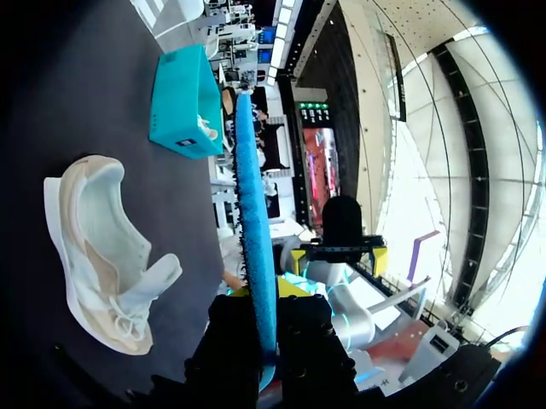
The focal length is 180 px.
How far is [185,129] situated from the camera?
1.196 ft

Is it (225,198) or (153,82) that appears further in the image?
(225,198)

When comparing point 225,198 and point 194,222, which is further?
point 225,198

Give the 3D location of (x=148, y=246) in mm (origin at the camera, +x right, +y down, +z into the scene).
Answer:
(-149, 46, 178)

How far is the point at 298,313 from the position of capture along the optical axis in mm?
65

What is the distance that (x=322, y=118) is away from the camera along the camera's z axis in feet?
20.418

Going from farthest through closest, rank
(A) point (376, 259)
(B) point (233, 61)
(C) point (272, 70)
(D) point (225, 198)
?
1. (C) point (272, 70)
2. (B) point (233, 61)
3. (D) point (225, 198)
4. (A) point (376, 259)

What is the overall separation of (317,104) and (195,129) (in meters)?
7.272

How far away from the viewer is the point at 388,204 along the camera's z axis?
4.790 metres

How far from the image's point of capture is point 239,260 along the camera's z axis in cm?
122.3

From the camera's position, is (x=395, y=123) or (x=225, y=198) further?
(x=395, y=123)

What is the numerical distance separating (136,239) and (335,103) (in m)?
7.384

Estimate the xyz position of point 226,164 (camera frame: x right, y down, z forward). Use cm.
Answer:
(-67.6, -67.5, 261.6)

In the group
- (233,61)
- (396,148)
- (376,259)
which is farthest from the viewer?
(396,148)

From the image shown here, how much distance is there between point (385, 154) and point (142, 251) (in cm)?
617.8

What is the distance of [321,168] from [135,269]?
678.5 centimetres

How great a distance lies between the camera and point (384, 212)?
497.9 centimetres

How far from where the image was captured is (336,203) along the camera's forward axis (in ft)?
0.907

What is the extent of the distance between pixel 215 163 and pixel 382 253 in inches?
102.36

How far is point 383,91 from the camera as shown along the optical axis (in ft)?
13.007

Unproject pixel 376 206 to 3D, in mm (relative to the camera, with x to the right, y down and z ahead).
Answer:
(3483, -68, 5259)

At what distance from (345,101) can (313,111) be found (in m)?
1.424

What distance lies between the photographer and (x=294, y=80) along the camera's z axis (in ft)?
19.660
